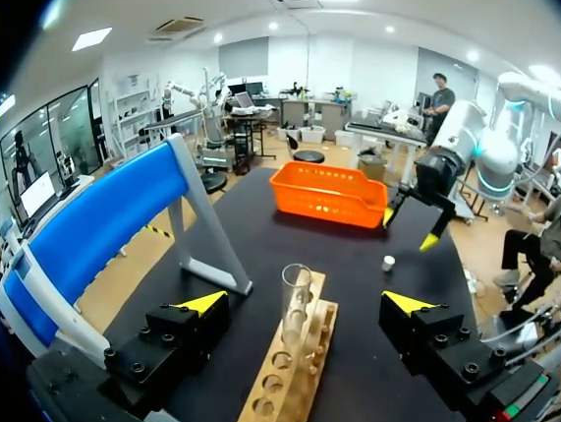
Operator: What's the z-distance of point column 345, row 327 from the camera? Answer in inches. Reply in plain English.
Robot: Depth: 11.3 inches.
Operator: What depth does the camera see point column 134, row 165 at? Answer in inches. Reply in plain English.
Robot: Looks like 7.1 inches.
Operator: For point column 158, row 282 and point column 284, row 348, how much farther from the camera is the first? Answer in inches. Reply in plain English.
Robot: 6.7 inches farther.
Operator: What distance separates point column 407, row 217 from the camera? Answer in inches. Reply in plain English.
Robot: About 20.2 inches.
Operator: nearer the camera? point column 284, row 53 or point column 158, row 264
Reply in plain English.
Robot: Point column 158, row 264, it seems.
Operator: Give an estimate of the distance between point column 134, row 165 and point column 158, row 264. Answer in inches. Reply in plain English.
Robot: 12.0 inches
